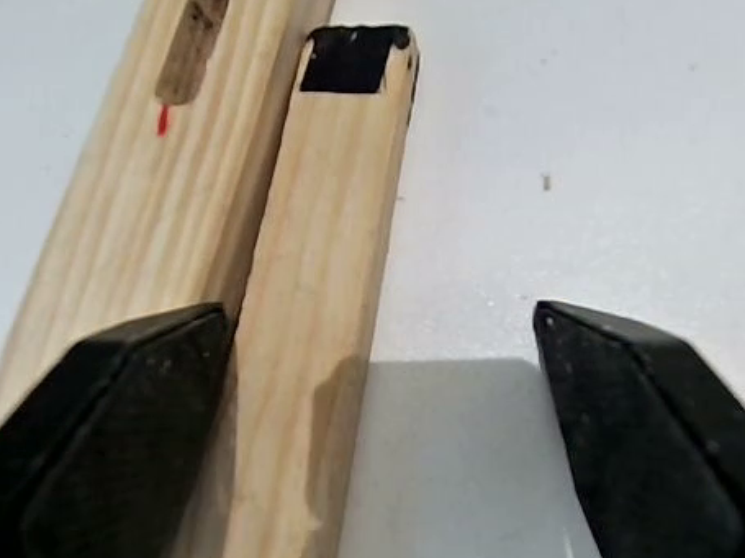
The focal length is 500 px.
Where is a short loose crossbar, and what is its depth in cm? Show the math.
Position in the image: (323, 288)
Edges: (239, 317), (371, 340)
Apparent span = sqrt((371 - 239)^2 + (340 - 317)^2) = 134 px
Physical span ≈ 2.6 cm
Depth = focal length * physical span / apparent span = 500 * 2.6 / 134 = 9.7 cm
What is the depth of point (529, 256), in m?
0.100
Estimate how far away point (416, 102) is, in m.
0.115
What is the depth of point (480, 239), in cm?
10.3
